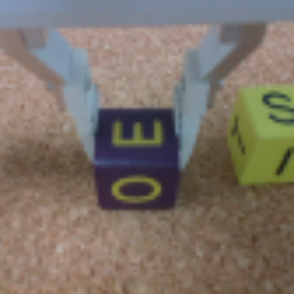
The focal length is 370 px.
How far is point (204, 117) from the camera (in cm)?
21.4
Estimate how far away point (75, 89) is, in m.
0.138
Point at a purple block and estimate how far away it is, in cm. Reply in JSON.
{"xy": [134, 162], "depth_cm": 15.4}
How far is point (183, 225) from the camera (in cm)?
16.8
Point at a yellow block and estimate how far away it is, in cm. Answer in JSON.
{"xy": [260, 134], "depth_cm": 15.8}
